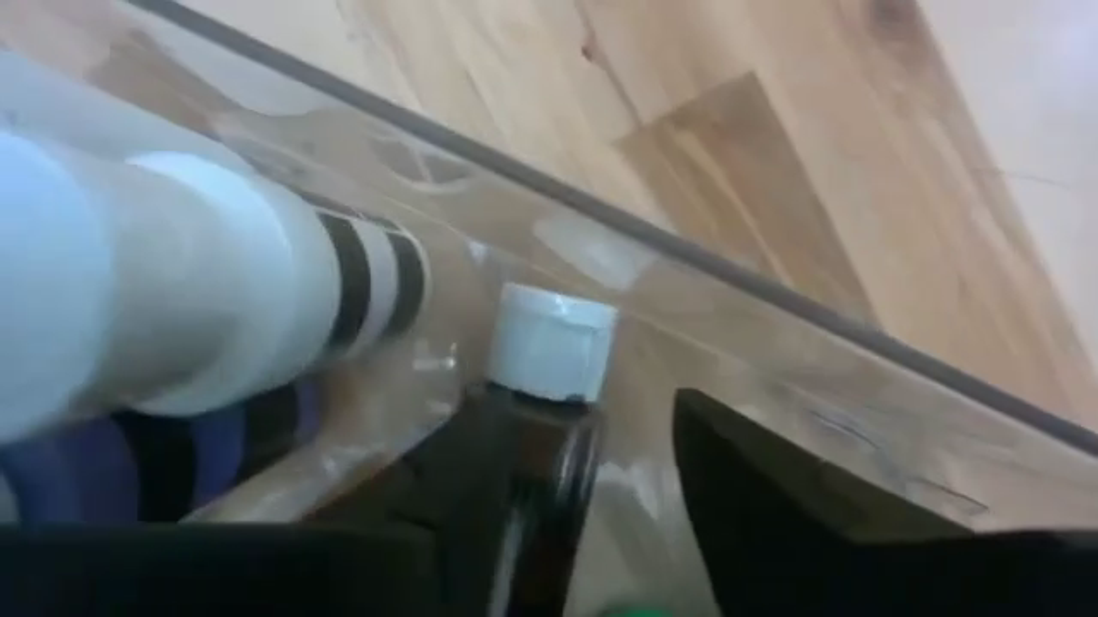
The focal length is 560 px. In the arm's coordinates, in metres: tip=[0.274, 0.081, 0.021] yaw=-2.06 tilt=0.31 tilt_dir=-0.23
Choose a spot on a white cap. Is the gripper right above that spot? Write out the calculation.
White cap: at (549, 345)
Spot straight below the gripper: (603, 378)
Offset right in the picture ≈ -0.011 m
Offset up in the picture ≈ 0.012 m
Picture right, in the arm's axes = (cos(yaw), sin(yaw)) = (cos(-2.06), sin(-2.06)) = (-0.470, -0.883)
Picture up, in the arm's axes = (-sin(yaw), cos(yaw)) = (0.883, -0.470)
Move = offset right · picture right + offset up · picture up = -0.011 · (-0.470, -0.883) + 0.012 · (0.883, -0.470) = (0.016, 0.004) m
New position = tip + move = (0.274, 0.081) + (0.016, 0.004) = (0.290, 0.085) m
Distance to move = √(0.016² + 0.004²) = 0.016 m
Lined up (within 0.02 m)? 0.016 < 0.02, so yes
